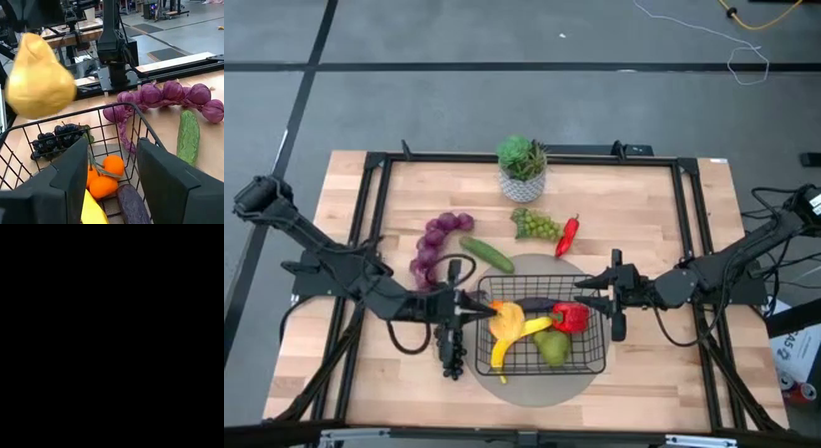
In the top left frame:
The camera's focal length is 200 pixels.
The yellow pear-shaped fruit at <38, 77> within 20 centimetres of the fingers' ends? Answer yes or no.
yes
